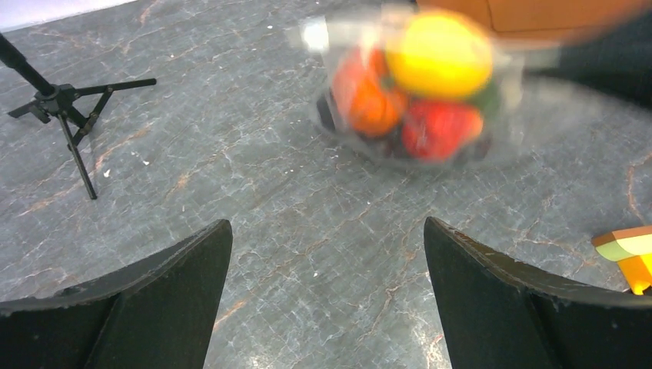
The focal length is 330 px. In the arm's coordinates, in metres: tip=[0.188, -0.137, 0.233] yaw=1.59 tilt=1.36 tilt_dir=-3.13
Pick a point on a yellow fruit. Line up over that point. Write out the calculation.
Yellow fruit: pixel (437, 54)
Where the gripper would land: (323, 302)
Error right in the picture ~ 0.084 m
Error up in the picture ~ 0.146 m
Picture right, in the arm's axes = (cos(yaw), sin(yaw)) = (cos(1.59), sin(1.59)) = (-0.019, 1.000)
Picture up, in the arm's axes = (-sin(yaw), cos(yaw)) = (-1.000, -0.019)
Move = error right * picture right + error up * picture up = 0.084 * (-0.019, 1.000) + 0.146 * (-1.000, -0.019) = (-0.148, 0.081) m
Goal = tip + move = (0.188, -0.137) + (-0.148, 0.081) = (0.040, -0.056) m
Distance to move = sqrt((-0.148)**2 + 0.081**2) = 0.169 m
Lined up already (within 0.02 m)? 0.169 >= 0.02, so no
